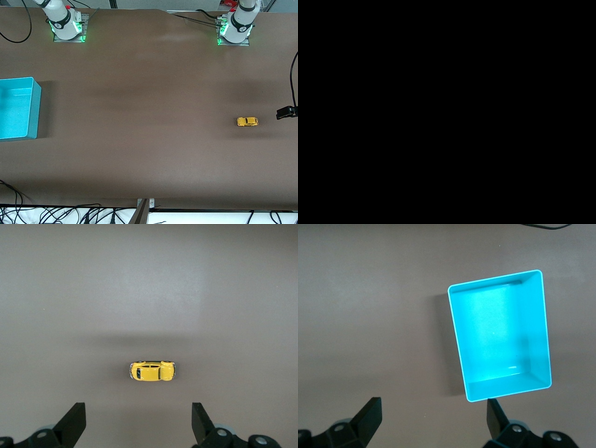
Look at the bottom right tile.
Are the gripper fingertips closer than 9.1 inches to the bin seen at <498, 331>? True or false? False.
